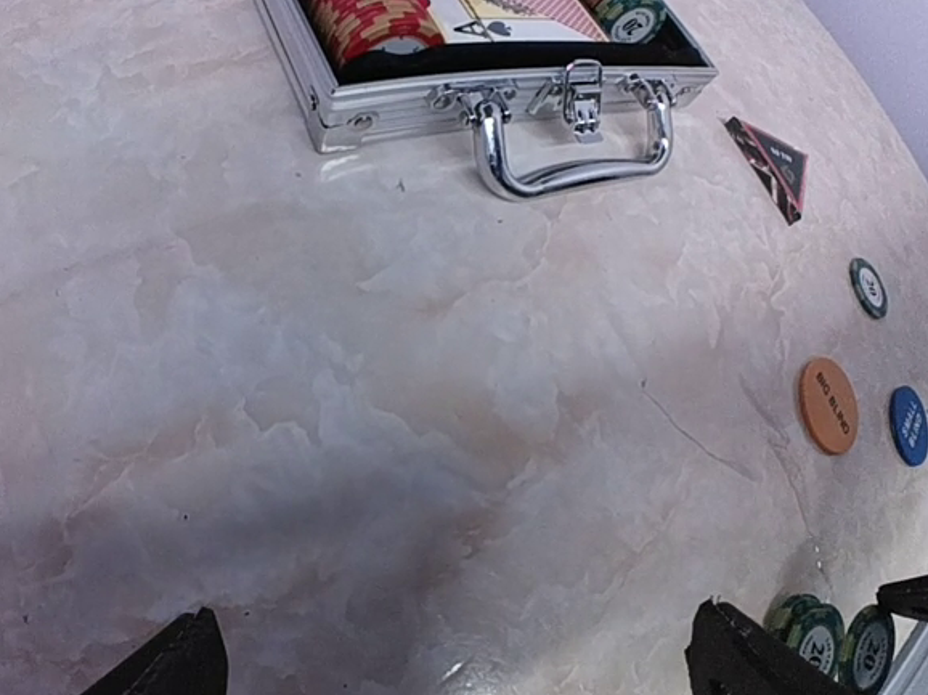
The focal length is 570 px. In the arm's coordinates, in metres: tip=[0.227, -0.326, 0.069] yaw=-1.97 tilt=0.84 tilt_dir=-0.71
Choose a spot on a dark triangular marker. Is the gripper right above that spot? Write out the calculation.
Dark triangular marker: at (768, 161)
Where the gripper would land: (383, 615)
Offset right in the picture ≈ 0.209 m
Offset up in the picture ≈ 0.210 m
Picture right, in the arm's axes = (cos(yaw), sin(yaw)) = (cos(-1.97), sin(-1.97)) = (-0.389, -0.921)
Picture up, in the arm's axes = (-sin(yaw), cos(yaw)) = (0.921, -0.389)
Move = offset right × picture right + offset up × picture up = 0.209 × (-0.389, -0.921) + 0.210 × (0.921, -0.389) = (0.112, -0.274) m
New position = tip + move = (0.227, -0.326) + (0.112, -0.274) = (0.339, -0.600) m
Length of the move = √(0.112² + (-0.274)²) = 0.296 m
Lined up (within 0.02 m)? 0.296 ≥ 0.02, so no
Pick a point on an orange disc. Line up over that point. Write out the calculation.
Orange disc: at (827, 405)
Where the gripper would land: (383, 615)
Offset right in the picture ≈ 0.213 m
Offset up in the picture ≈ 0.071 m
Picture right, in the arm's axes = (cos(yaw), sin(yaw)) = (cos(-1.97), sin(-1.97)) = (-0.389, -0.921)
Picture up, in the arm's axes = (-sin(yaw), cos(yaw)) = (0.921, -0.389)
Move = offset right × picture right + offset up × picture up = 0.213 × (-0.389, -0.921) + 0.071 × (0.921, -0.389) = (-0.017, -0.224) m
New position = tip + move = (0.227, -0.326) + (-0.017, -0.224) = (0.210, -0.550) m
Length of the move = √((-0.017)² + (-0.224)²) = 0.225 m
Lined up before the move (within 0.02 m)? 0.225 ≥ 0.02, so no
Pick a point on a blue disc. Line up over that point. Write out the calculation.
Blue disc: at (911, 426)
Where the gripper would land: (383, 615)
Offset right in the picture ≈ 0.308 m
Offset up in the picture ≈ 0.062 m
Picture right, in the arm's axes = (cos(yaw), sin(yaw)) = (cos(-1.97), sin(-1.97)) = (-0.389, -0.921)
Picture up, in the arm's axes = (-sin(yaw), cos(yaw)) = (0.921, -0.389)
Move = offset right × picture right + offset up × picture up = 0.308 × (-0.389, -0.921) + 0.062 × (0.921, -0.389) = (-0.063, -0.308) m
New position = tip + move = (0.227, -0.326) + (-0.063, -0.308) = (0.164, -0.634) m
Length of the move = √((-0.063)² + (-0.308)²) = 0.314 m
Lined up before the move (within 0.02 m)? 0.314 ≥ 0.02, so no
